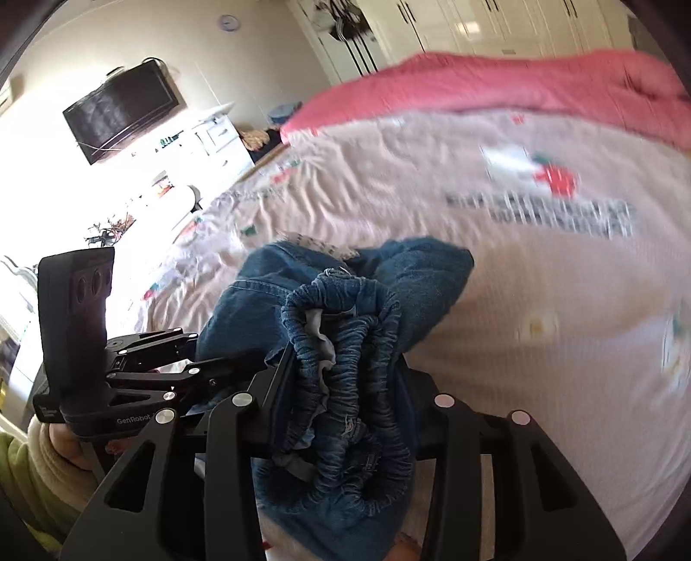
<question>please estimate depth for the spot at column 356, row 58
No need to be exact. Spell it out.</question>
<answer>Two thousand three hundred fifty-seven millimetres</answer>
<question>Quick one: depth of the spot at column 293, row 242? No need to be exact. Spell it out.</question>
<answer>One hundred eighty-nine millimetres</answer>
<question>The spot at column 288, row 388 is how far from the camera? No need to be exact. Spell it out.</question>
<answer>Ninety millimetres</answer>
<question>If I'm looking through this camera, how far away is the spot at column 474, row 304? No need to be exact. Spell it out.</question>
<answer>One hundred ninety-seven millimetres</answer>
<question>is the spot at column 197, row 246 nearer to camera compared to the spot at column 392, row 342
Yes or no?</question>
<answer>No</answer>
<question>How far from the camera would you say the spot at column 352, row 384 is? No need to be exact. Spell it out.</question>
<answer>Ninety-eight millimetres</answer>
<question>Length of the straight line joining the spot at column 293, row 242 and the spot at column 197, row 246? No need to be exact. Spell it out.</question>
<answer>Four hundred thirty-three millimetres</answer>
